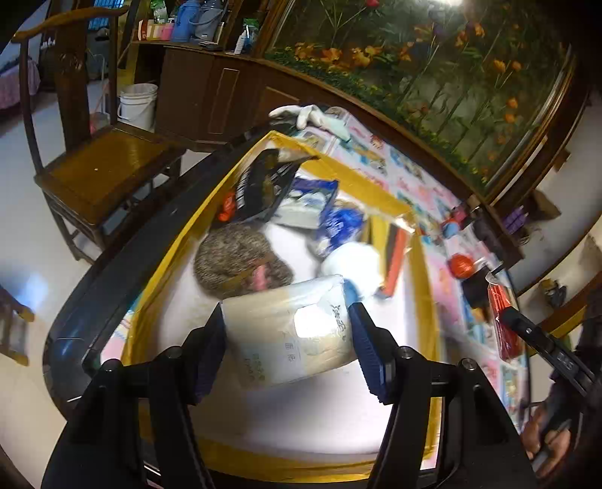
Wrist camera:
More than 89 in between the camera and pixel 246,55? no
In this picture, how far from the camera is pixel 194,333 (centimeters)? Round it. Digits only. 9
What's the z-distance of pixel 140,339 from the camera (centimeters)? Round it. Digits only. 10
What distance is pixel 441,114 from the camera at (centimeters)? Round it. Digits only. 101
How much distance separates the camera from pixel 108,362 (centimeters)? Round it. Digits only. 6
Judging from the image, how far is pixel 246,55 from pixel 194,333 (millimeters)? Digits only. 1503
